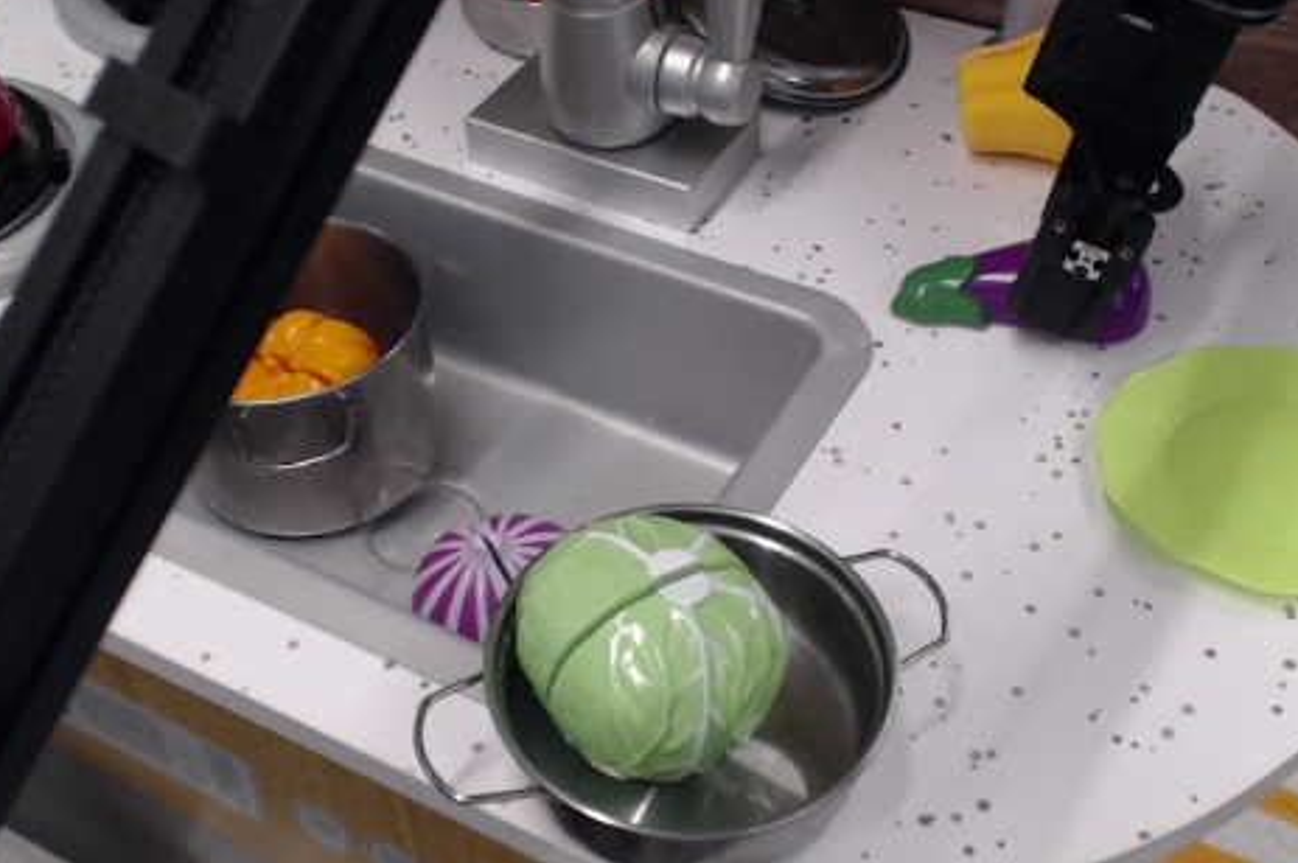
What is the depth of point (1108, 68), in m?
0.480
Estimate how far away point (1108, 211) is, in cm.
47.0
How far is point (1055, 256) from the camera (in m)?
0.492
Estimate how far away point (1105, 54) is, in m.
0.477
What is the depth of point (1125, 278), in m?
0.489
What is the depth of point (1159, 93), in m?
0.479
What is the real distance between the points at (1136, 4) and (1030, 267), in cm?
8.0
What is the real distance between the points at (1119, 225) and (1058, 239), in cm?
1.8
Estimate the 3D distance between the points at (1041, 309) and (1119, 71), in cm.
7.5
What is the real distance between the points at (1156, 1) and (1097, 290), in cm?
8.6
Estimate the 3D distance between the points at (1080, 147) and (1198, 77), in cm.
7.6
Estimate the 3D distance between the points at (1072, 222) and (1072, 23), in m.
0.055
